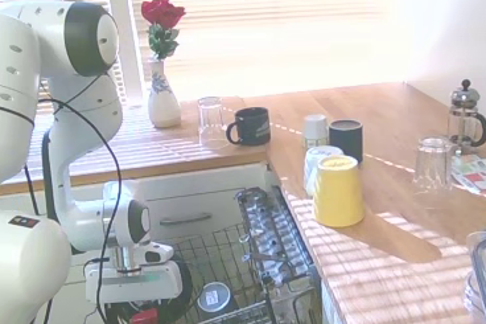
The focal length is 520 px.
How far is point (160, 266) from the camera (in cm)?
106.9
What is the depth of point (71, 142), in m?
0.864
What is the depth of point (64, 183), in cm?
92.2
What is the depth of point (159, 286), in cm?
108.0
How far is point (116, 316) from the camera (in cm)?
110.2
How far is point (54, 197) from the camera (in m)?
0.924
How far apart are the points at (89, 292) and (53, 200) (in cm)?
26.4
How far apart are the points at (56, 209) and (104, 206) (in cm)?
8.4
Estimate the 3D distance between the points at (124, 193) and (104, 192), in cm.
6.5
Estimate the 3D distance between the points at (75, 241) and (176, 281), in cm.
22.6
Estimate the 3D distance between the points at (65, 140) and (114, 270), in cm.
34.0
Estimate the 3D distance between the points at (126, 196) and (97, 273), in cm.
20.3
